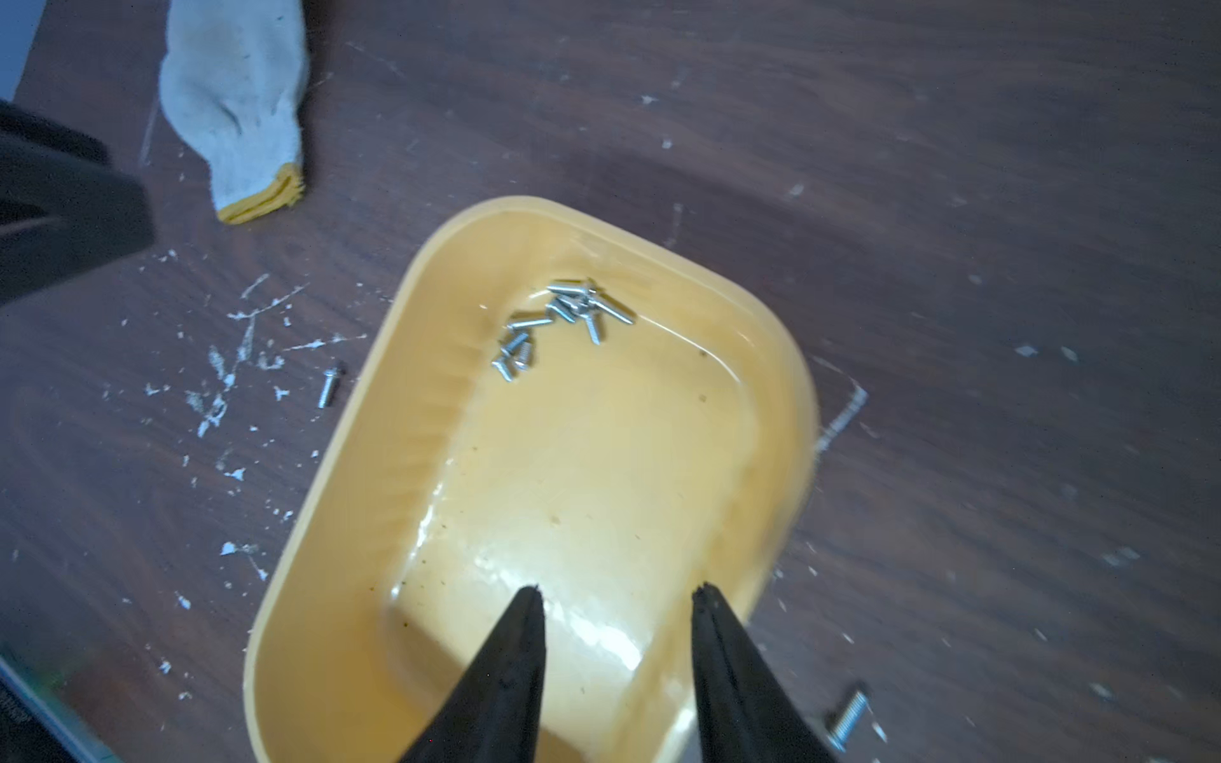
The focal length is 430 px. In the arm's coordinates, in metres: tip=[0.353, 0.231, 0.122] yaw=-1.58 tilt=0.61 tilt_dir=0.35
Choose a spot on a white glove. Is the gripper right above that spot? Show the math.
White glove: at (235, 70)
Going straight down, the gripper lands at: (667, 517)
Error right in the picture ≈ -0.273 m
Error up in the picture ≈ 0.249 m
Picture right, in the arm's axes = (cos(yaw), sin(yaw)) = (cos(-1.58), sin(-1.58)) = (-0.009, -1.000)
Picture up, in the arm's axes = (-sin(yaw), cos(yaw)) = (1.000, -0.009)
Move = error right × picture right + error up × picture up = -0.273 × (-0.009, -1.000) + 0.249 × (1.000, -0.009) = (0.251, 0.271) m
Target = tip + move = (0.353, 0.231) + (0.251, 0.271) = (0.604, 0.502) m
Length of the move = √(0.251² + 0.271²) = 0.369 m
Lined up (within 0.02 m)? 0.369 ≥ 0.02, so no
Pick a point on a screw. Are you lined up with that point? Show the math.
Screw: at (858, 703)
Going straight down, the gripper lands at: (667, 517)
Error right in the picture ≈ 0.080 m
Error up in the picture ≈ -0.067 m
Picture right, in the arm's axes = (cos(yaw), sin(yaw)) = (cos(-1.58), sin(-1.58)) = (-0.009, -1.000)
Picture up, in the arm's axes = (-sin(yaw), cos(yaw)) = (1.000, -0.009)
Move = error right × picture right + error up × picture up = 0.080 × (-0.009, -1.000) + (-0.067) × (1.000, -0.009) = (-0.068, -0.079) m
Target = tip + move = (0.353, 0.231) + (-0.068, -0.079) = (0.285, 0.152) m
Length of the move = √((-0.068)² + (-0.079)²) = 0.104 m
Lined up (within 0.02 m)? 0.104 ≥ 0.02, so no
